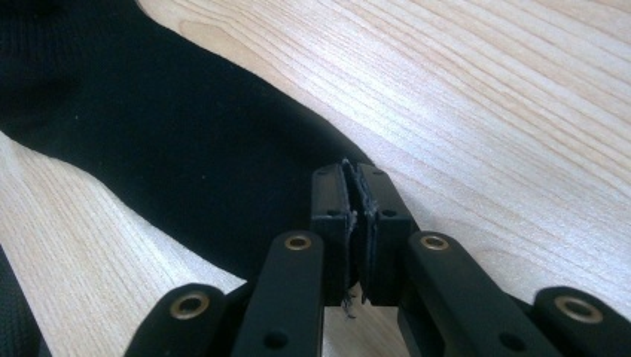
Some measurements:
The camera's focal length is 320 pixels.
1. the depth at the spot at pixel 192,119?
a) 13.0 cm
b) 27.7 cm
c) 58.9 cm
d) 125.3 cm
a
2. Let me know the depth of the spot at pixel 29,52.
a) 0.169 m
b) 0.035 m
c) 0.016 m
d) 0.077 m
a
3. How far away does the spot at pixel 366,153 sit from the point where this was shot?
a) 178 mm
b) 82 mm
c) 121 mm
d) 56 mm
c
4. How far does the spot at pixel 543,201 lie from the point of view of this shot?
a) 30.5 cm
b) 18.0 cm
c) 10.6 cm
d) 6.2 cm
c
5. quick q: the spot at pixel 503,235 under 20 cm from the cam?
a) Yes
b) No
a
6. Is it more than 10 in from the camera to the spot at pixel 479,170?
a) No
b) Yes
a
